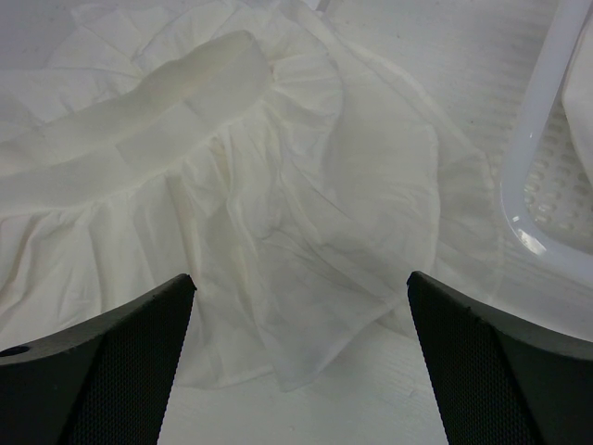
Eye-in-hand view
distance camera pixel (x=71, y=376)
~7.1 centimetres
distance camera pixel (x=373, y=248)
~21.3 centimetres
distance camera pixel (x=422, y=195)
~26.9 centimetres
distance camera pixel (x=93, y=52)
~29.7 centimetres
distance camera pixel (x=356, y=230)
~20.6 centimetres
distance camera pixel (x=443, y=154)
~28.2 centimetres
